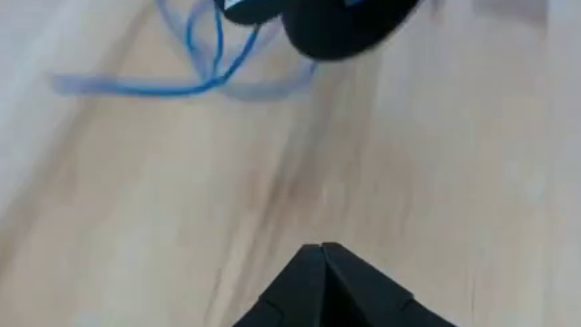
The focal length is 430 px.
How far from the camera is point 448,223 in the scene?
206mm

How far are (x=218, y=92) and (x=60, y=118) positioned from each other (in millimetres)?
81

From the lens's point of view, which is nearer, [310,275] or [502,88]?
[310,275]

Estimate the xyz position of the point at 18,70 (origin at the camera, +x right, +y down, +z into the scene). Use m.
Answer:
(-0.147, -0.050, 0.229)

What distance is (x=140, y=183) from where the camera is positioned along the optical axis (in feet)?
0.661

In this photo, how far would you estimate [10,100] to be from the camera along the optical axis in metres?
0.219

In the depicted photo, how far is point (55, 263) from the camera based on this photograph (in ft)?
0.587

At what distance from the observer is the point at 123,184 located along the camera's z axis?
0.658ft

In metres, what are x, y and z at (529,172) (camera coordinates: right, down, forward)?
(0.121, 0.005, 0.224)

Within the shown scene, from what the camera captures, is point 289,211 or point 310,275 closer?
point 310,275

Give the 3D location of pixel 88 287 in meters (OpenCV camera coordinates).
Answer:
(-0.085, 0.052, 0.175)

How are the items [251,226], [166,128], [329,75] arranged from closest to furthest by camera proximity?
[251,226]
[166,128]
[329,75]

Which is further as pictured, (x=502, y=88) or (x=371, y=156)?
(x=502, y=88)

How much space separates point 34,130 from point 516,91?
259mm

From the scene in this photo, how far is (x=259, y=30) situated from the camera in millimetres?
259

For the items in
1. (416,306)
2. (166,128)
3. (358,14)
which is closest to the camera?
(416,306)

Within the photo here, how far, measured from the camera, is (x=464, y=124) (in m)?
0.236

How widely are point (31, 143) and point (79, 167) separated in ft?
0.095

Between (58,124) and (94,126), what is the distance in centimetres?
1.8

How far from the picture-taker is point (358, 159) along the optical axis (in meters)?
0.219

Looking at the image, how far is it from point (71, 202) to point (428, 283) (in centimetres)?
16.5

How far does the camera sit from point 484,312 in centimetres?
18.5

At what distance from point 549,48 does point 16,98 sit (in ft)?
0.998
